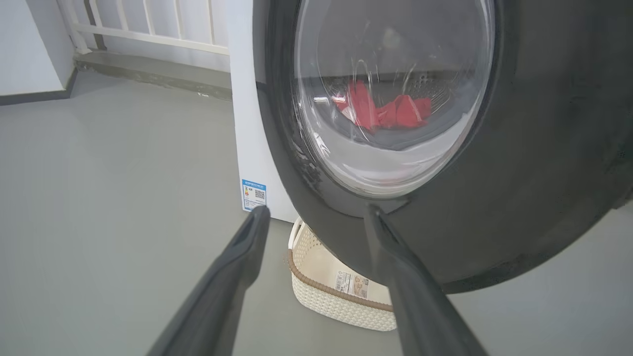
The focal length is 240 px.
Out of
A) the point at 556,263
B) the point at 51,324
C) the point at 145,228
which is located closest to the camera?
the point at 51,324

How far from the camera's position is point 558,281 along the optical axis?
70.4cm

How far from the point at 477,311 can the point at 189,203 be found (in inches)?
30.07

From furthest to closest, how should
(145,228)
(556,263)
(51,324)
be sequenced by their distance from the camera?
(556,263) > (145,228) > (51,324)

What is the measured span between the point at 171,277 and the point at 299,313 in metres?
0.268

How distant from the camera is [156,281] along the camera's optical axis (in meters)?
0.464

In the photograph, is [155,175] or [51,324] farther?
[155,175]

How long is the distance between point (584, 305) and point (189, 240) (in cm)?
108.8

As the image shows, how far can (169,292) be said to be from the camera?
0.454 meters

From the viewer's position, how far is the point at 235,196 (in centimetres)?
67.7

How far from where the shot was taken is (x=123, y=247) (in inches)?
19.56

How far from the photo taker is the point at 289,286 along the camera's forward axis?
1.744ft

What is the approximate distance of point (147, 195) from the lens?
612mm

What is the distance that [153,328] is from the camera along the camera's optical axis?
40.6cm

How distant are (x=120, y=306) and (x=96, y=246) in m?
0.155

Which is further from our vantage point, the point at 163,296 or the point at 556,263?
the point at 556,263

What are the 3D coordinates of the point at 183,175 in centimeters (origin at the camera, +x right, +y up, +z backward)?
(-38.3, 3.9, -69.4)

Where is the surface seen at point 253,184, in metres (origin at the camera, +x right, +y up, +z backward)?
(-0.158, 0.013, -0.611)

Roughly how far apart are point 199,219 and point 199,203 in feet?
0.182

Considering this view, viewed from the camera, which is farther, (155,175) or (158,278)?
(155,175)

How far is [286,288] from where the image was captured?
526mm

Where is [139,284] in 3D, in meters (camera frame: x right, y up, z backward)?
(-0.338, -0.182, -0.452)

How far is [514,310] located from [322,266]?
0.505m
